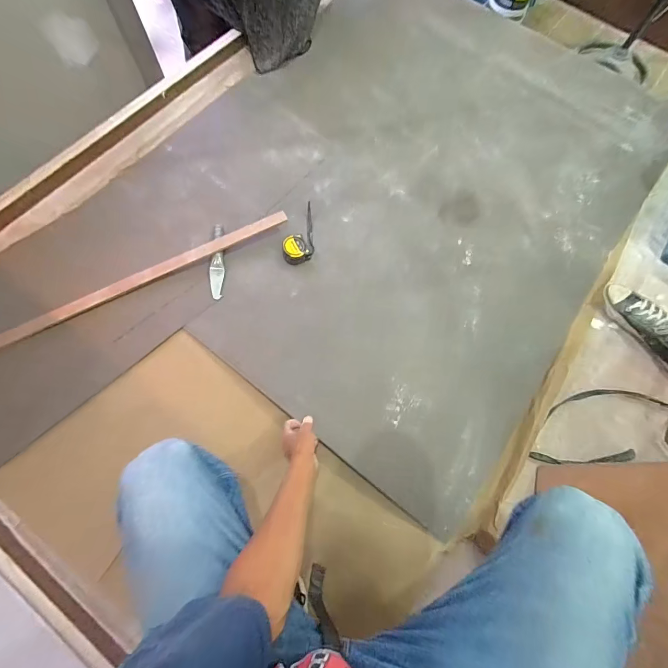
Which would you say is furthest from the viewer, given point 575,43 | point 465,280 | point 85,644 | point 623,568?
point 575,43

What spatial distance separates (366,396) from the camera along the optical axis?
76.2 centimetres

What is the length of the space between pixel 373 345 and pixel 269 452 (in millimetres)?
338

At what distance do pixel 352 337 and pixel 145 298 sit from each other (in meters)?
0.52

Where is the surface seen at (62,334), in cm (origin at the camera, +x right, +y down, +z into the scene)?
(-65.8, 0.2, 80.4)

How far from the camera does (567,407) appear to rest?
809 mm

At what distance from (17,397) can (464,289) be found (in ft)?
3.64

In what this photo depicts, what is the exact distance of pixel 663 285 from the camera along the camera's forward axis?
3.003 feet

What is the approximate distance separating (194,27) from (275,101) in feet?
1.82

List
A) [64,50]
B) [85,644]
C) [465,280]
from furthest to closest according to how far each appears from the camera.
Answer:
1. [64,50]
2. [465,280]
3. [85,644]

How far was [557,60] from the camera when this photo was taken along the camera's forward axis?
1071mm

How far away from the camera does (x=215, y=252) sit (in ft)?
2.83

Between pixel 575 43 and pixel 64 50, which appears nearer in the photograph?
pixel 64 50

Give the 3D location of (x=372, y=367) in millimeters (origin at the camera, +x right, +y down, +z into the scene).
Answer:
(91, 79, 775)

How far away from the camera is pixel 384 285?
836 mm

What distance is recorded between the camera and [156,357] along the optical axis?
0.82m

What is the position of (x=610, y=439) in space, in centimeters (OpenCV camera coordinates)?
(65.8, 25.2, 78.8)

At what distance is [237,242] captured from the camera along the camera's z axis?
866 millimetres

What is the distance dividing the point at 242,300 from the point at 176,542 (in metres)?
0.53

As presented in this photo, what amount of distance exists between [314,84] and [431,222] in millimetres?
656

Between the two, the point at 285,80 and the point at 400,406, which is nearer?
the point at 400,406

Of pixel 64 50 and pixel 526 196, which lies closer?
pixel 526 196

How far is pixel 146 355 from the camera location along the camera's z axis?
812 millimetres
